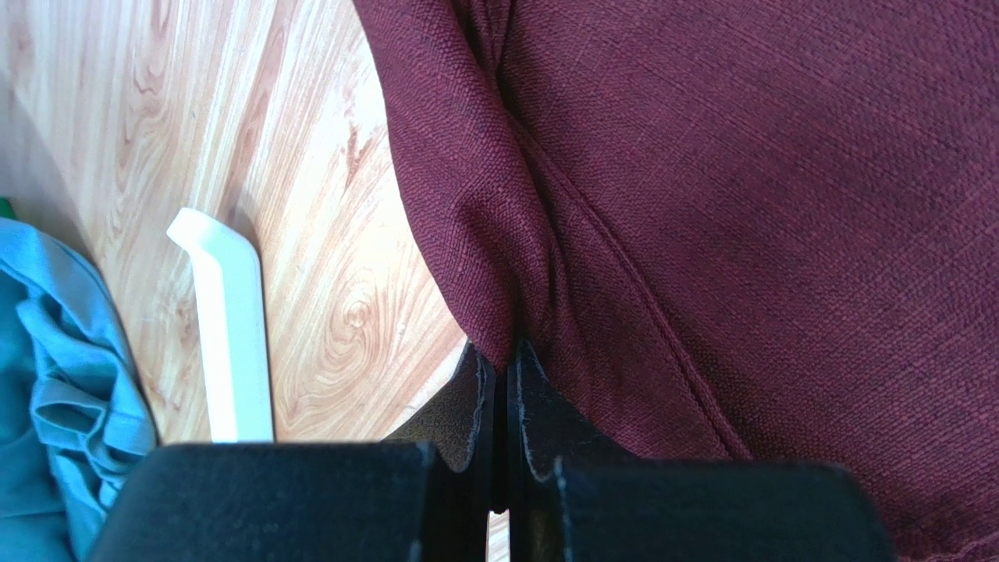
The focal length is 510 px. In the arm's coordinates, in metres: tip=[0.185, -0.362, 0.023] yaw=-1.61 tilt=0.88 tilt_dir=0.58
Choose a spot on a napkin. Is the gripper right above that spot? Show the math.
Napkin: at (751, 199)
Going straight down, the gripper lands at: (532, 338)
Error right in the picture ≈ 0.060 m
Error up in the picture ≈ 0.045 m
Picture right, in the arm's axes = (cos(yaw), sin(yaw)) = (cos(-1.61), sin(-1.61)) = (-0.039, -0.999)
Picture up, in the arm's axes = (-sin(yaw), cos(yaw)) = (0.999, -0.039)
Move = error right · picture right + error up · picture up = 0.060 · (-0.039, -0.999) + 0.045 · (0.999, -0.039) = (0.043, -0.062) m
New position = tip + move = (0.185, -0.362) + (0.043, -0.062) = (0.228, -0.424) m
Length of the move = √(0.043² + (-0.062)²) = 0.075 m
Lined up (within 0.02 m)? 0.075 ≥ 0.02, so no
